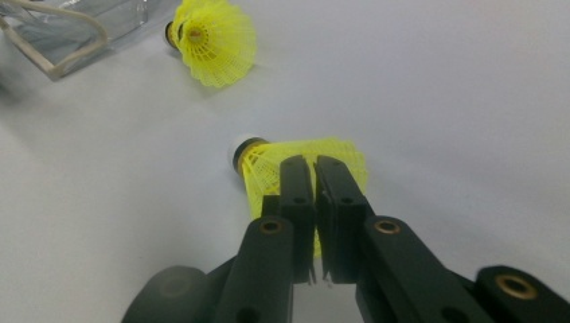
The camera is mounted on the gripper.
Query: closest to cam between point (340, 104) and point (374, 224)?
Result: point (374, 224)
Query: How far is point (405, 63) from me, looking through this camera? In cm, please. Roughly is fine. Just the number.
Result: 23
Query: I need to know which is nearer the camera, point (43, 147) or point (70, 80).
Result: point (43, 147)
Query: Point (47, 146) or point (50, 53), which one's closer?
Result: point (47, 146)
